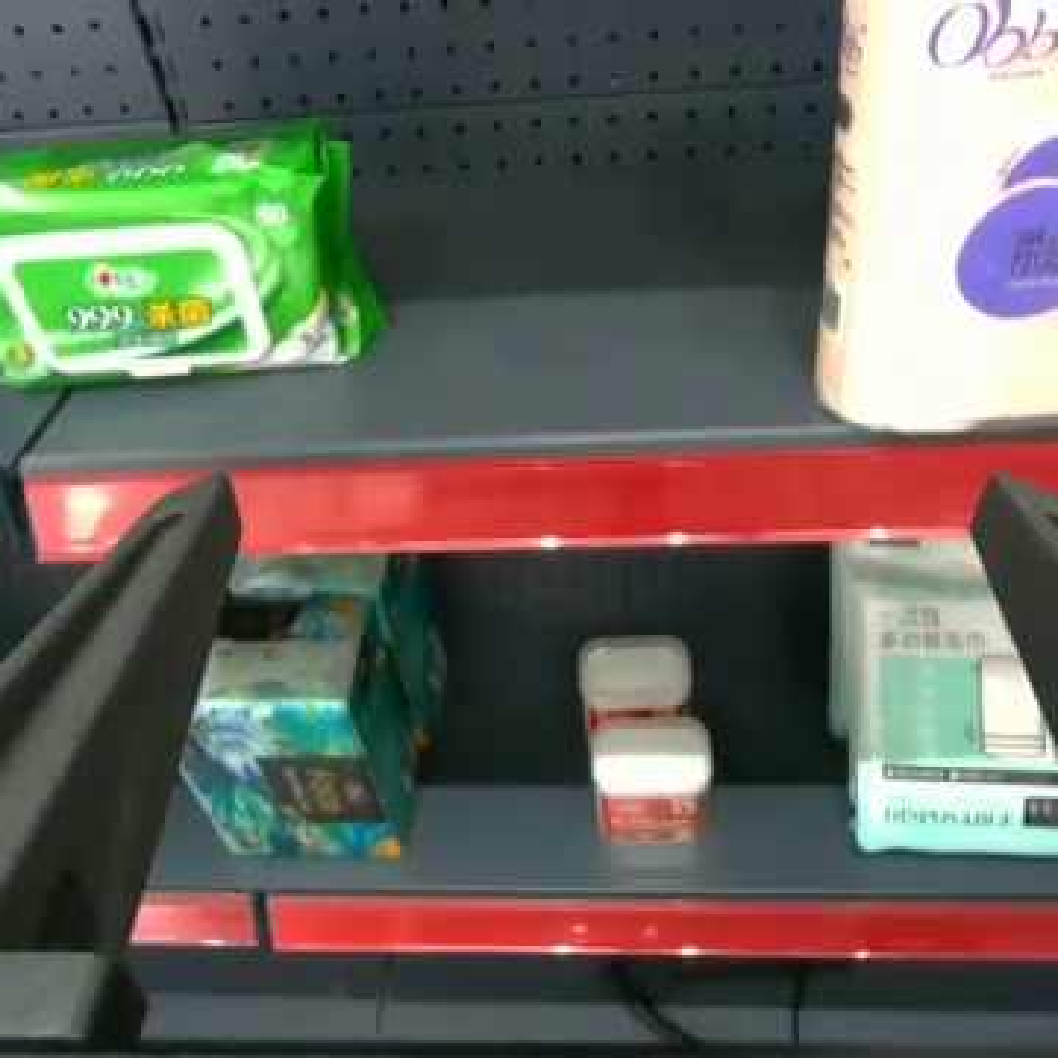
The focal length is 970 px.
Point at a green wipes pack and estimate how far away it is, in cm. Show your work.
Location: (145, 260)
Edges: (116, 144), (137, 378)
Size in pixels = sqrt((137 - 116)^2 + (378 - 144)^2) = 235 px
Actual size: about 10.8 cm
Depth = focal length * actual size / size in pixels = 970 * 10.8 / 235 = 44.6 cm
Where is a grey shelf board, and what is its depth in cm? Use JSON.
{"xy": [504, 839], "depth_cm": 71.5}
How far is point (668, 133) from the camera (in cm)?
60.5
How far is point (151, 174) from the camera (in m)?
0.428
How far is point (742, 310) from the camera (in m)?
0.491
